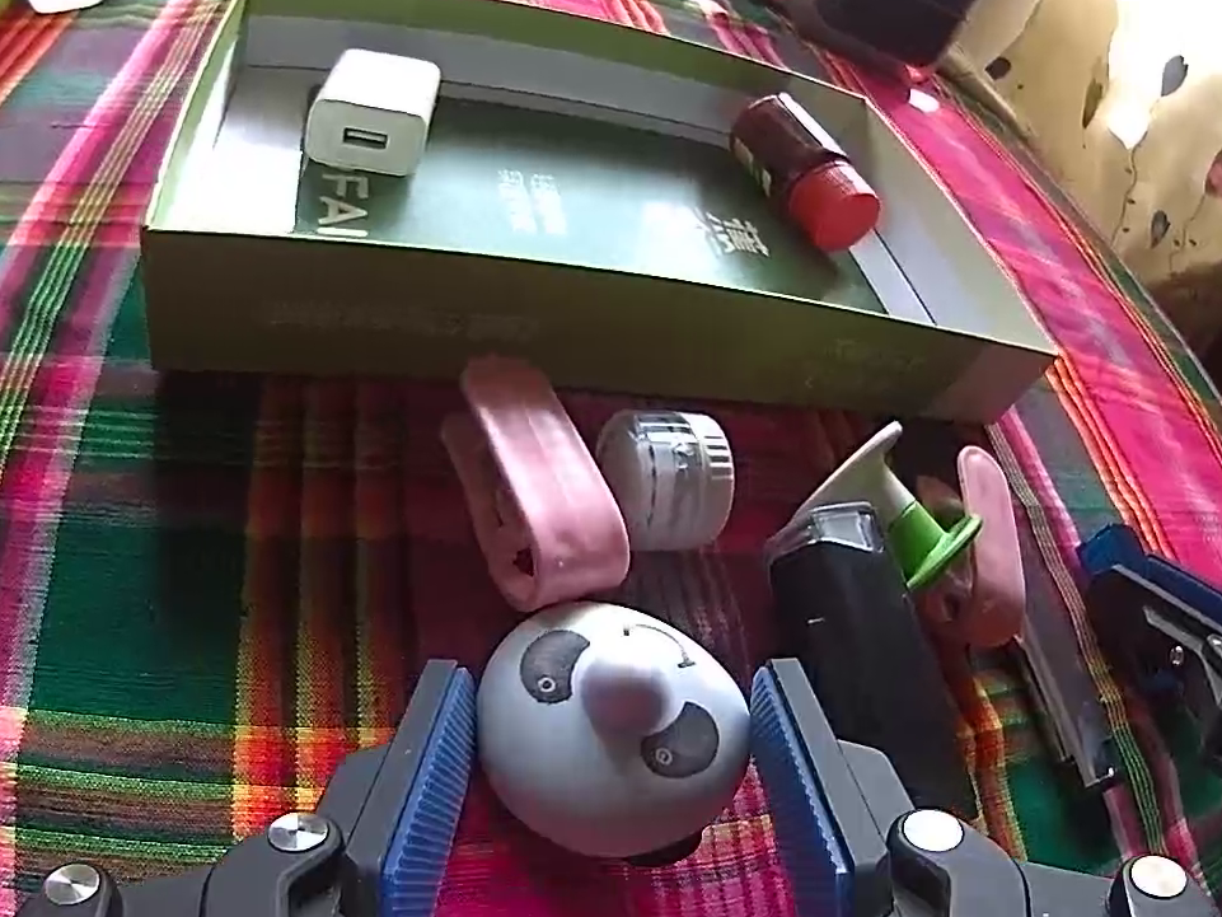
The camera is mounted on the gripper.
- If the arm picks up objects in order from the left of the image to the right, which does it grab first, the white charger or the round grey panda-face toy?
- The white charger.
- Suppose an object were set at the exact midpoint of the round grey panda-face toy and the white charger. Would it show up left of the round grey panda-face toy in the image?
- Yes.
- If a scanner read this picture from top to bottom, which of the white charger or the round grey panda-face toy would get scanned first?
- The white charger.
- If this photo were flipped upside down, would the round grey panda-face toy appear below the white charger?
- No.
